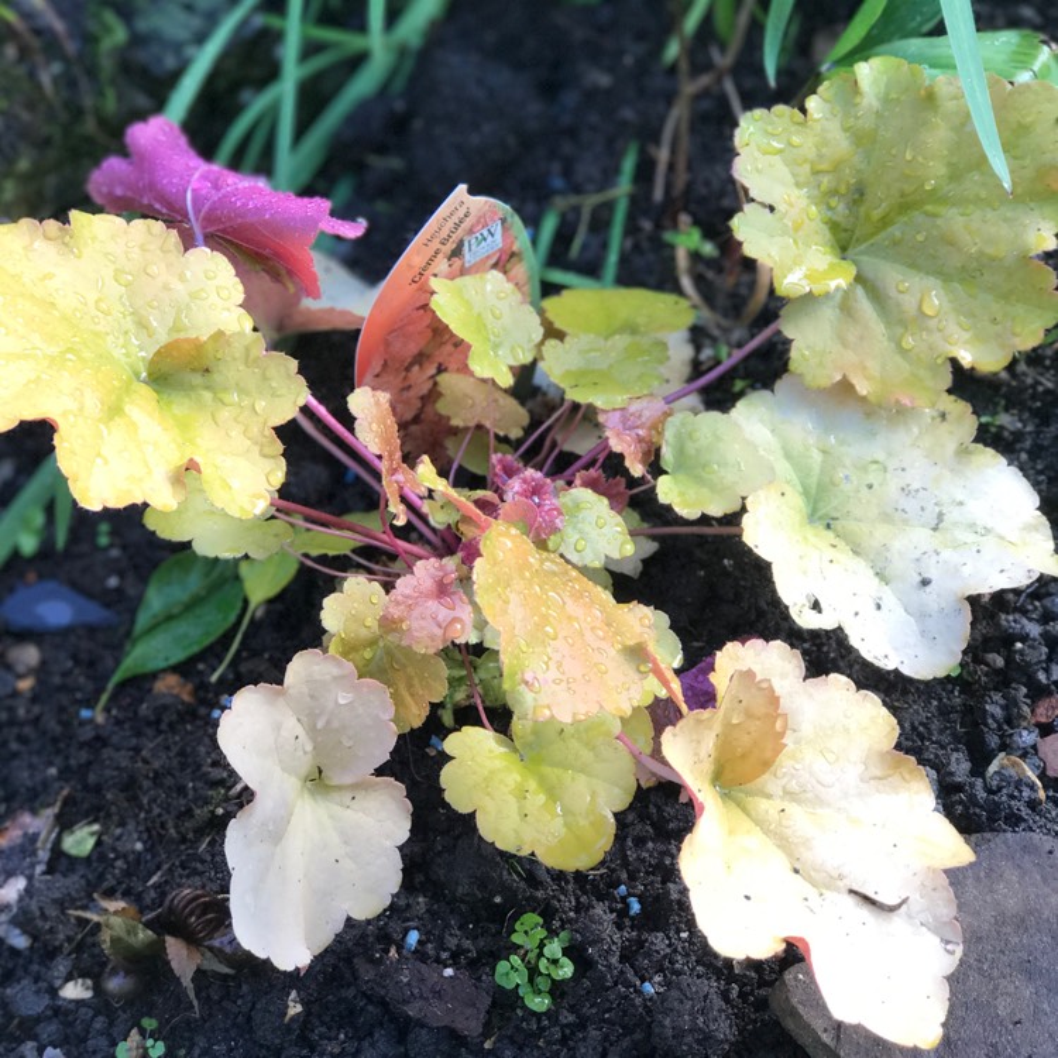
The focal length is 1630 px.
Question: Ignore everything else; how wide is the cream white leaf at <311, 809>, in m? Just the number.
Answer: 0.049

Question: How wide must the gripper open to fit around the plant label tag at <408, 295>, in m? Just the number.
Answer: 0.050

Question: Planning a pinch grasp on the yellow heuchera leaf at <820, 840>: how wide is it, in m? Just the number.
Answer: 0.076

